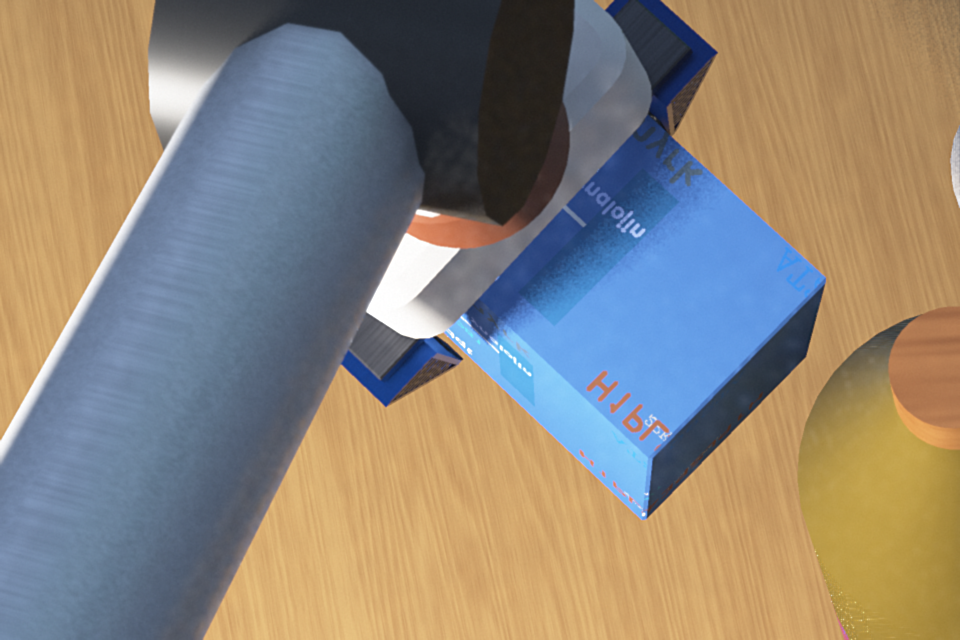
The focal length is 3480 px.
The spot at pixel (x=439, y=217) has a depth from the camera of 0.712 m.
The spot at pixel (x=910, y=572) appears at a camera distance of 0.853 m.
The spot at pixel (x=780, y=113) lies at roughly 1.174 m from the camera.
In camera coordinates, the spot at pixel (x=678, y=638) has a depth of 1.118 m.
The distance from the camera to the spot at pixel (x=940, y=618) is 0.860 m.
